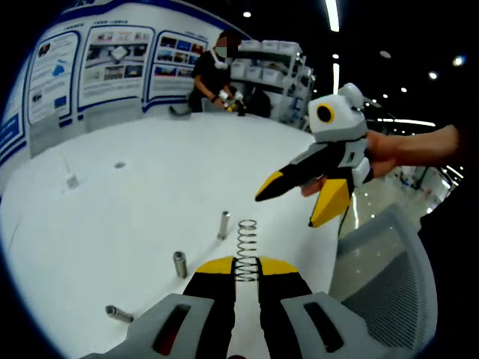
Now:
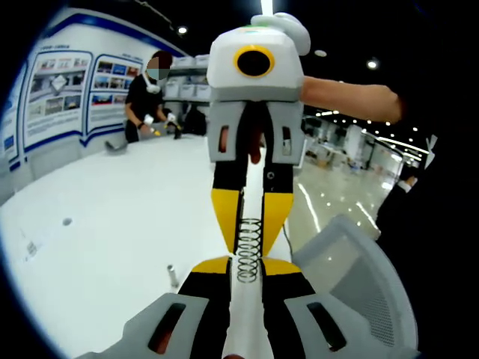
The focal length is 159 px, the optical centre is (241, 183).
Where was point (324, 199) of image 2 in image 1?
[370, 207]
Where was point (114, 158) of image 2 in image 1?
[176, 122]
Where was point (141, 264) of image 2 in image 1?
[193, 210]
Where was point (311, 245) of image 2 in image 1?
[360, 231]
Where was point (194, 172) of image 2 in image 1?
[257, 145]
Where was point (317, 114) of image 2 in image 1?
[379, 119]
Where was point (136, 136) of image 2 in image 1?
[200, 107]
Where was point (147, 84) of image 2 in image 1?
[215, 60]
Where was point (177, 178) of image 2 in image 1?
[240, 147]
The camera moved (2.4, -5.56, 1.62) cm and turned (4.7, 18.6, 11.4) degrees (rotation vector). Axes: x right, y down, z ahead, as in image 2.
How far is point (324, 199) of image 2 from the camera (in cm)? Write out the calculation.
Same point in image 1: (370, 207)
Lens distortion: too large to triangulate
Estimated depth ≈ 292.8 cm
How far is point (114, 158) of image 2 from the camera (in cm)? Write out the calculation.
Same point in image 1: (176, 122)
Lens distortion: too large to triangulate
Estimated depth ≈ 71.1 cm
